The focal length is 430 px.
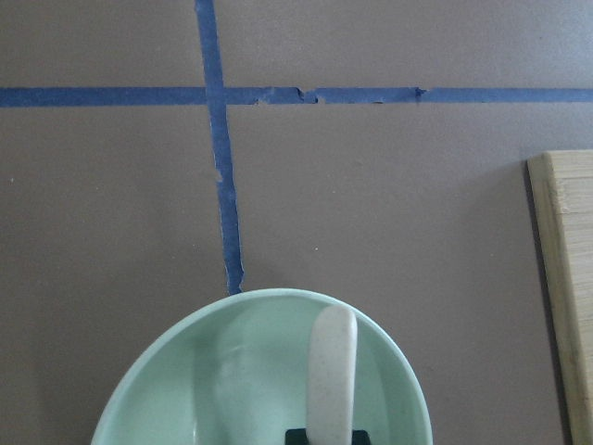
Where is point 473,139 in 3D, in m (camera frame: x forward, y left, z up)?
(0.280, -0.115, 0.056)

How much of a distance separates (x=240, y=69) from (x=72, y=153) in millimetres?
98

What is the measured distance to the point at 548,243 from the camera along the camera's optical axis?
0.913 ft

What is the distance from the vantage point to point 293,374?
21.5 centimetres

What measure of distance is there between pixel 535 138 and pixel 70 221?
29.2cm

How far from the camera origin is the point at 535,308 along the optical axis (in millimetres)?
277

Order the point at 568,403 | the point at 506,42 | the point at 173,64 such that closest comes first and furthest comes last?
1. the point at 173,64
2. the point at 568,403
3. the point at 506,42

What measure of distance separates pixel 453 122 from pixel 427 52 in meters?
0.049

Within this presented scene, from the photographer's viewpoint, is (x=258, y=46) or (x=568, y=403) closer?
(x=258, y=46)

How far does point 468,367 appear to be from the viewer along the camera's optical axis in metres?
0.259

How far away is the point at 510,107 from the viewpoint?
292 millimetres

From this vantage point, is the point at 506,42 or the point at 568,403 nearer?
the point at 568,403

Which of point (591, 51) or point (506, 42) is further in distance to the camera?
point (591, 51)

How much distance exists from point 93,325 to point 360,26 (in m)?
0.227

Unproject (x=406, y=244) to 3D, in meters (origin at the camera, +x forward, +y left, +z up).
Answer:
(0.257, -0.065, -0.011)

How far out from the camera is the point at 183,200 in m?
0.222

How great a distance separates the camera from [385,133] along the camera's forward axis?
0.860ft

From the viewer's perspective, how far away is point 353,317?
14.3 centimetres

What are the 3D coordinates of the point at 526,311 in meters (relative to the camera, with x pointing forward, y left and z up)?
(0.275, -0.147, -0.056)

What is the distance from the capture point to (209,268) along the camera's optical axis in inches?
8.75

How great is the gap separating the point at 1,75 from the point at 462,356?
11.38 inches

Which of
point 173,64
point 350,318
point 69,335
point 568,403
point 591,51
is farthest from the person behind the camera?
point 591,51

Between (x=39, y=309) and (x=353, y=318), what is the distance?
0.486ft
